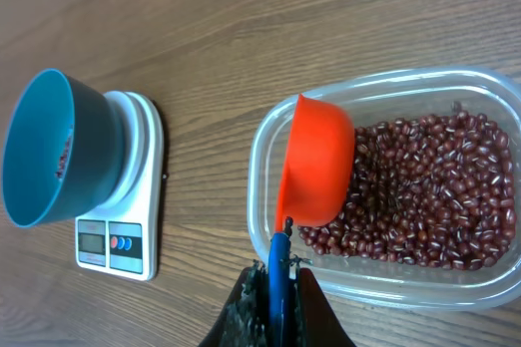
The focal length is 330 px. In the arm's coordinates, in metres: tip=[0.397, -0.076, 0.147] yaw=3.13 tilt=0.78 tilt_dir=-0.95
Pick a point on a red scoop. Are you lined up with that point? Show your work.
Red scoop: pixel (315, 173)
Going straight down, the gripper lands at: (388, 253)
Error right in the image: about -0.008 m
Error up in the image: about 0.040 m
Image right, in the arm's axes = (cos(yaw), sin(yaw)) = (cos(3.13), sin(3.13)) = (-1.000, 0.012)
Image up, in the arm's axes = (-sin(yaw), cos(yaw)) = (-0.012, -1.000)
Move = error right * image right + error up * image up = -0.008 * (-1.000, 0.012) + 0.040 * (-0.012, -1.000) = (0.008, -0.040) m
Target = tip + move = (0.397, -0.076) + (0.008, -0.040) = (0.405, -0.116) m
Distance to move = sqrt(0.008^2 + (-0.040)^2) = 0.041 m
Lined up (within 0.02 m)? 0.041 >= 0.02, so no
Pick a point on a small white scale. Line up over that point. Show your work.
Small white scale: pixel (126, 238)
Going straight down, the gripper lands at: (388, 253)
Error right in the image: about -0.297 m
Error up in the image: about -0.001 m
Image right, in the arm's axes = (cos(yaw), sin(yaw)) = (cos(3.13), sin(3.13)) = (-1.000, 0.012)
Image up, in the arm's axes = (-sin(yaw), cos(yaw)) = (-0.012, -1.000)
Move = error right * image right + error up * image up = -0.297 * (-1.000, 0.012) + (-0.001) * (-0.012, -1.000) = (0.297, -0.003) m
Target = tip + move = (0.397, -0.076) + (0.297, -0.003) = (0.694, -0.079) m
Distance to move = sqrt(0.297^2 + (-0.003)^2) = 0.297 m
Lined up to begin with (within 0.02 m)? 0.297 >= 0.02, so no
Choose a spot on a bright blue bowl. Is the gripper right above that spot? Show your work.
Bright blue bowl: pixel (52, 149)
Going straight down, the gripper lands at: (388, 253)
Error right in the image: about -0.410 m
Error up in the image: about 0.107 m
Image right, in the arm's axes = (cos(yaw), sin(yaw)) = (cos(3.13), sin(3.13)) = (-1.000, 0.012)
Image up, in the arm's axes = (-sin(yaw), cos(yaw)) = (-0.012, -1.000)
Move = error right * image right + error up * image up = -0.410 * (-1.000, 0.012) + 0.107 * (-0.012, -1.000) = (0.409, -0.112) m
Target = tip + move = (0.397, -0.076) + (0.409, -0.112) = (0.806, -0.188) m
Distance to move = sqrt(0.409^2 + (-0.112)^2) = 0.424 m
Lined up (within 0.02 m)? 0.424 >= 0.02, so no
